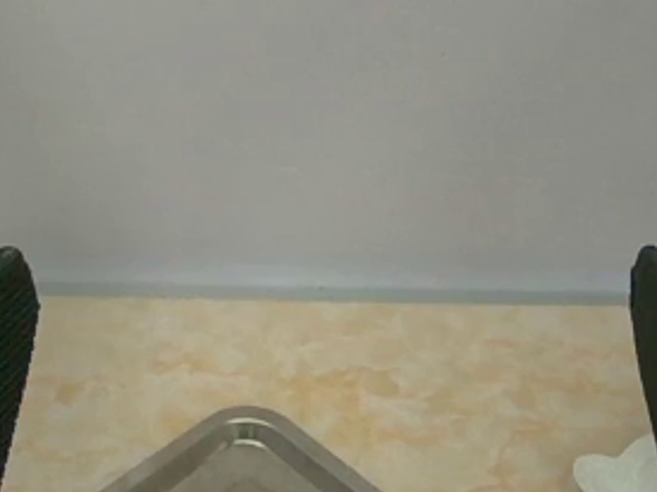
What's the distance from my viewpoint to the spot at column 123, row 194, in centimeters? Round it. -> Roughly 72 centimeters from the viewpoint.
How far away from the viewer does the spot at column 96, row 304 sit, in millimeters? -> Approximately 731 millimeters.
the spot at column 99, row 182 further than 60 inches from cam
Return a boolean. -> False
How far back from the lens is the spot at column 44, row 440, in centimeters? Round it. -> 63 centimeters or so.
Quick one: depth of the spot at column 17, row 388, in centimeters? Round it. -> The spot at column 17, row 388 sits about 15 centimeters away.
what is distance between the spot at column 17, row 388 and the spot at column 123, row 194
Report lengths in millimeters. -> About 590 millimeters apart.
